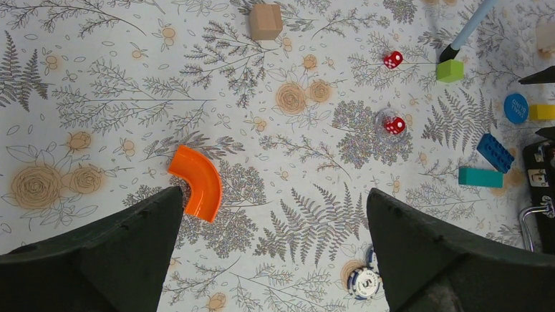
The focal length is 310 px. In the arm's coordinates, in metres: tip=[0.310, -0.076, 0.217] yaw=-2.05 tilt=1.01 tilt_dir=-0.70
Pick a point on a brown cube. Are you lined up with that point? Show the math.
Brown cube: pixel (265, 15)
Spot straight below the gripper: (215, 188)
Gap right in the image ~ 0.048 m
Gap up in the image ~ 0.193 m
Image right, in the arm's axes = (cos(yaw), sin(yaw)) = (cos(-2.05), sin(-2.05)) = (-0.461, -0.887)
Image up, in the arm's axes = (-sin(yaw), cos(yaw)) = (0.887, -0.461)
Move = gap right * image right + gap up * image up = 0.048 * (-0.461, -0.887) + 0.193 * (0.887, -0.461) = (0.149, -0.132) m
New position = tip + move = (0.310, -0.076) + (0.149, -0.132) = (0.459, -0.208) m
Length of the move = sqrt(0.149**2 + (-0.132)**2) = 0.199 m
Lined up (within 0.02 m)? 0.199 >= 0.02, so no
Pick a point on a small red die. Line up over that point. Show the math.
Small red die: pixel (394, 59)
Spot straight below the gripper: (215, 188)
Gap right in the image ~ 0.234 m
Gap up in the image ~ 0.171 m
Image right, in the arm's axes = (cos(yaw), sin(yaw)) = (cos(-2.05), sin(-2.05)) = (-0.461, -0.887)
Image up, in the arm's axes = (-sin(yaw), cos(yaw)) = (0.887, -0.461)
Move = gap right * image right + gap up * image up = 0.234 * (-0.461, -0.887) + 0.171 * (0.887, -0.461) = (0.044, -0.286) m
New position = tip + move = (0.310, -0.076) + (0.044, -0.286) = (0.354, -0.362) m
Length of the move = sqrt(0.044**2 + (-0.286)**2) = 0.289 m
Lined up before moving (within 0.02 m)? 0.289 >= 0.02, so no
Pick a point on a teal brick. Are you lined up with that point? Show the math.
Teal brick: pixel (480, 177)
Spot straight below the gripper: (215, 188)
Gap right in the image ~ 0.394 m
Gap up in the image ~ 0.013 m
Image right, in the arm's axes = (cos(yaw), sin(yaw)) = (cos(-2.05), sin(-2.05)) = (-0.461, -0.887)
Image up, in the arm's axes = (-sin(yaw), cos(yaw)) = (0.887, -0.461)
Move = gap right * image right + gap up * image up = 0.394 * (-0.461, -0.887) + 0.013 * (0.887, -0.461) = (-0.170, -0.355) m
New position = tip + move = (0.310, -0.076) + (-0.170, -0.355) = (0.140, -0.431) m
Length of the move = sqrt((-0.170)**2 + (-0.355)**2) = 0.394 m
Lined up (within 0.02 m)? 0.394 >= 0.02, so no
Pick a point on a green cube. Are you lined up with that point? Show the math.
Green cube: pixel (450, 69)
Spot straight below the gripper: (215, 188)
Gap right in the image ~ 0.327 m
Gap up in the image ~ 0.167 m
Image right, in the arm's axes = (cos(yaw), sin(yaw)) = (cos(-2.05), sin(-2.05)) = (-0.461, -0.887)
Image up, in the arm's axes = (-sin(yaw), cos(yaw)) = (0.887, -0.461)
Move = gap right * image right + gap up * image up = 0.327 * (-0.461, -0.887) + 0.167 * (0.887, -0.461) = (-0.003, -0.367) m
New position = tip + move = (0.310, -0.076) + (-0.003, -0.367) = (0.307, -0.443) m
Length of the move = sqrt((-0.003)**2 + (-0.367)**2) = 0.367 m
Lined up (within 0.02 m)? 0.367 >= 0.02, so no
